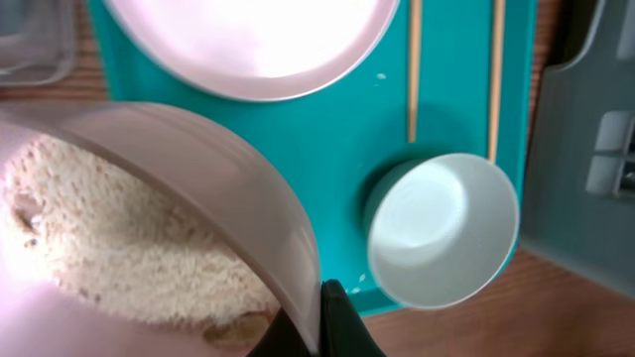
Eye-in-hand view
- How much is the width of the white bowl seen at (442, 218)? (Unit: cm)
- 11.2cm
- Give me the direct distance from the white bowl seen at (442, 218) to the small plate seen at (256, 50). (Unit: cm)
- 20.3cm
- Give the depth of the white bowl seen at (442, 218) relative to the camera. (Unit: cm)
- 28.1cm
